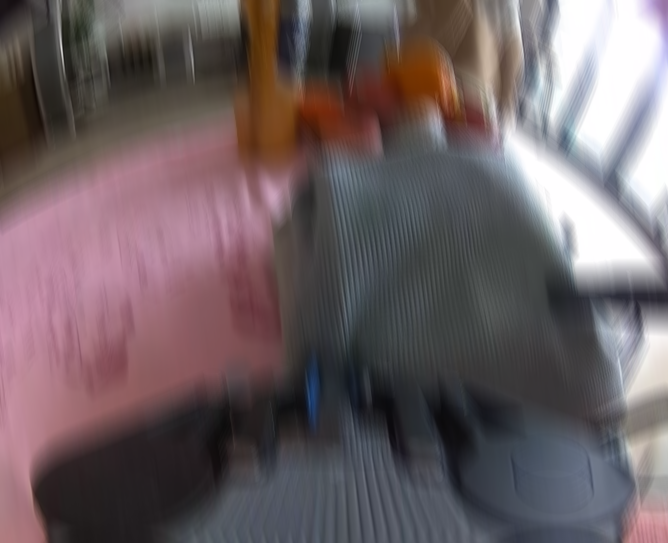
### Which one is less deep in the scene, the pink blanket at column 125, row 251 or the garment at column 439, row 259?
garment

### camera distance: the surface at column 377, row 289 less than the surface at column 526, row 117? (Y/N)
Y

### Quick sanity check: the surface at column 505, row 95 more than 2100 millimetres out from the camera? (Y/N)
N

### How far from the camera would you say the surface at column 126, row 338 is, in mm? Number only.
206

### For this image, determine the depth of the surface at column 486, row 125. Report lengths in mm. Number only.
423

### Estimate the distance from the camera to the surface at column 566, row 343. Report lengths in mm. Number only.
146

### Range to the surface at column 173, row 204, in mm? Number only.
307

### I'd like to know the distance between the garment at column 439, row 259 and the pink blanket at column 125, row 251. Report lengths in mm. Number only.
282

